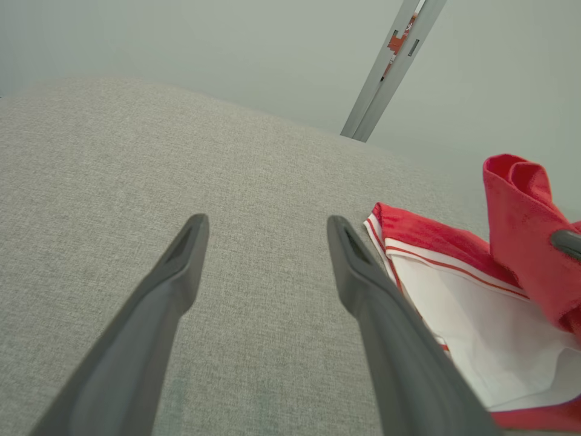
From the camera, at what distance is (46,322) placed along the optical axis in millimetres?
150

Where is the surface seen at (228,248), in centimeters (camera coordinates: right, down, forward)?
(-4.7, 2.3, 22.2)

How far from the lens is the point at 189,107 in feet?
1.211

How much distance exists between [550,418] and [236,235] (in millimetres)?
241

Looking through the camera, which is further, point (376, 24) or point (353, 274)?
point (376, 24)

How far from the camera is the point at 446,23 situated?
610 millimetres

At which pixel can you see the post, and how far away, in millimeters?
[381, 64], 662 millimeters

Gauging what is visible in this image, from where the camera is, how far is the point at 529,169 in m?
0.213

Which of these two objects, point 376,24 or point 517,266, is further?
point 376,24

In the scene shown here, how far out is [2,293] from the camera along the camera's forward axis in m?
0.151

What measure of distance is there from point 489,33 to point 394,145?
0.296m

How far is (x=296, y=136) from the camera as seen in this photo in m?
0.400

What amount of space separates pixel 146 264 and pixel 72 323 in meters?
0.054

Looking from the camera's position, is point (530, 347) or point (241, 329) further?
point (530, 347)

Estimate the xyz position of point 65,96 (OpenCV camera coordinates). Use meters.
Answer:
(-0.264, -0.143, 0.309)

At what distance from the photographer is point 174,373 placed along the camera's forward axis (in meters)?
0.157

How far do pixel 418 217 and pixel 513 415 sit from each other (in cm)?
16.2

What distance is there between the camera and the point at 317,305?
0.215 meters
